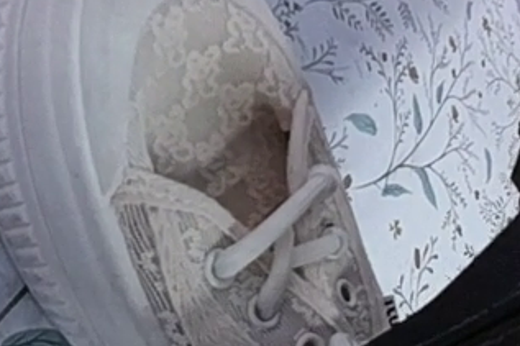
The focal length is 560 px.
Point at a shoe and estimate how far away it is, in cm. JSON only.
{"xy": [125, 158], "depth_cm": 11.1}
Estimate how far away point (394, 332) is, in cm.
10.6
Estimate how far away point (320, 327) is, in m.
0.13
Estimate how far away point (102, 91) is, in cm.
10.8
